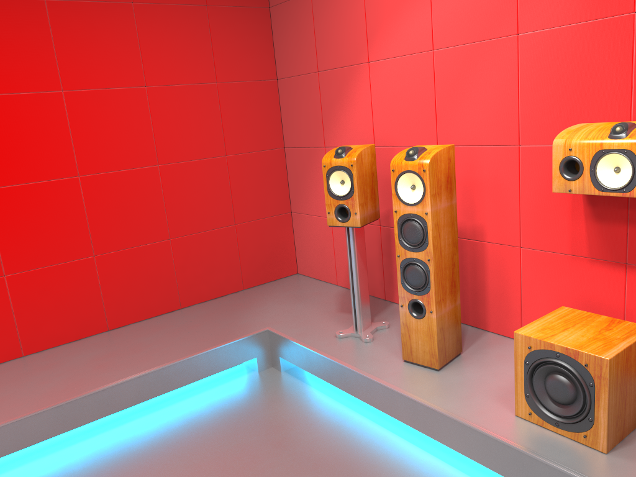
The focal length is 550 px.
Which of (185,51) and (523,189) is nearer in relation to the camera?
(523,189)

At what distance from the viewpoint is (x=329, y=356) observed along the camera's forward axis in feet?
9.40

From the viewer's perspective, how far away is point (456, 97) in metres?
2.84

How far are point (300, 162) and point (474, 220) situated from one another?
1.56 m

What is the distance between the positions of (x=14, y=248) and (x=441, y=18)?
2.67 meters

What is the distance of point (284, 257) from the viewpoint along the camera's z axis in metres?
4.31

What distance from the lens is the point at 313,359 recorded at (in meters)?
2.98

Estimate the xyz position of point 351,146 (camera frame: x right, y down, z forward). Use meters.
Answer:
(0.18, -0.50, 2.97)

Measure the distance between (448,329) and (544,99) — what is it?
1140mm

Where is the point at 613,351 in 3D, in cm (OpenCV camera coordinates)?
(101, 39, 187)

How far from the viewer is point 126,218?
139 inches

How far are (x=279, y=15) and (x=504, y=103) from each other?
195 centimetres

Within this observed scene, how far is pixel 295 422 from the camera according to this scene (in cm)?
275

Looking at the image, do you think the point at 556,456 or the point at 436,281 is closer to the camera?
the point at 556,456

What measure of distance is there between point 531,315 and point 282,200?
211cm

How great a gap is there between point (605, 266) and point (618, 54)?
0.88m

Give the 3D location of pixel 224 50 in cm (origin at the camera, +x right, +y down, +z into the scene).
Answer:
(-64, -129, 379)

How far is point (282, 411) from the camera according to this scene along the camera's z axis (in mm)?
2864

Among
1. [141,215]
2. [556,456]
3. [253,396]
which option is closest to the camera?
[556,456]

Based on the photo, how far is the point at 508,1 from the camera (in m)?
2.50

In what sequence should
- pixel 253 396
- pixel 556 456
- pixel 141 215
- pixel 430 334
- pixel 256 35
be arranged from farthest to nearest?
pixel 256 35 > pixel 141 215 > pixel 253 396 > pixel 430 334 > pixel 556 456

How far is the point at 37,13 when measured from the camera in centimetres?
308
